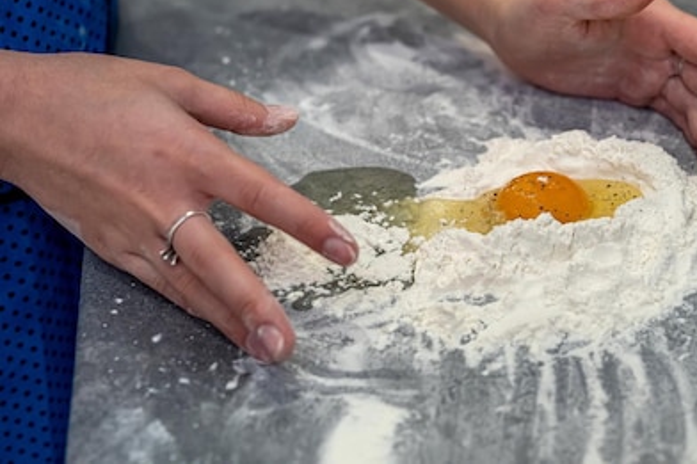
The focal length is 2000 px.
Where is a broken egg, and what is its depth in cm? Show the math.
Pixel: (521, 203)
Edges: (395, 208), (640, 189)
Size in the image = sqrt((640 - 395)^2 + (208 - 189)^2) = 246 px
Physical size ≈ 11.6 cm
Distance from the camera = focal length * physical size / size in the image = 2000 * 11.6 / 246 = 94.3 cm
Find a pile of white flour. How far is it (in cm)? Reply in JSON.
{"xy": [532, 255], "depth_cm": 90.4}
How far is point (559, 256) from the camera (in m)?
0.90
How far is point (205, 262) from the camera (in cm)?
84.2
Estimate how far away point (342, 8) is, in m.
1.17
